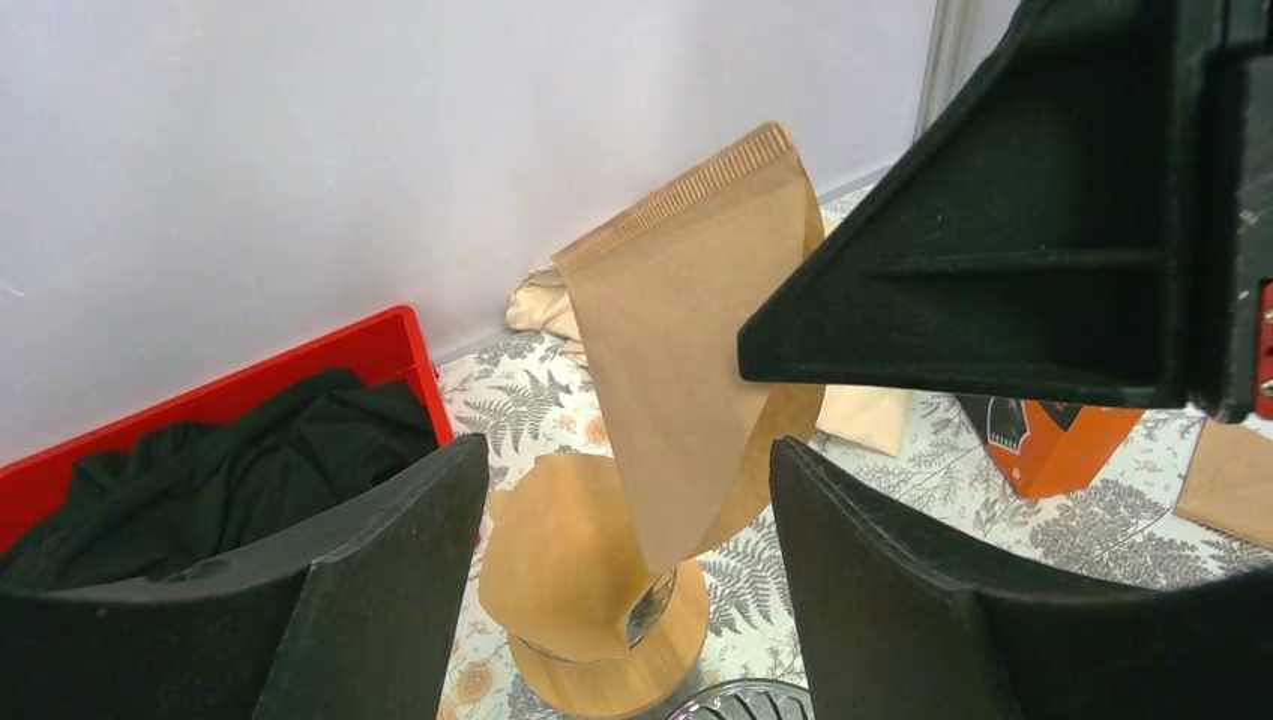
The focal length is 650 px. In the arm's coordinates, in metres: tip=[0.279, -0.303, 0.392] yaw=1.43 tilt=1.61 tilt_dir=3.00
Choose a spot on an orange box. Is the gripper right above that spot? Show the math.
Orange box: pixel (1054, 441)
Where the gripper would land: (658, 552)
Offset right in the picture ≈ 0.261 m
Offset up in the picture ≈ 0.187 m
Picture right, in the arm's axes = (cos(yaw), sin(yaw)) = (cos(1.43), sin(1.43)) = (0.140, 0.990)
Picture up, in the arm's axes = (-sin(yaw), cos(yaw)) = (-0.990, 0.140)
Move = offset right × picture right + offset up × picture up = 0.261 × (0.140, 0.990) + 0.187 × (-0.990, 0.140) = (-0.149, 0.285) m
New position = tip + move = (0.279, -0.303) + (-0.149, 0.285) = (0.130, -0.018) m
Length of the move = √((-0.149)² + 0.285²) = 0.322 m
Lined up (within 0.02 m)? 0.322 ≥ 0.02, so no
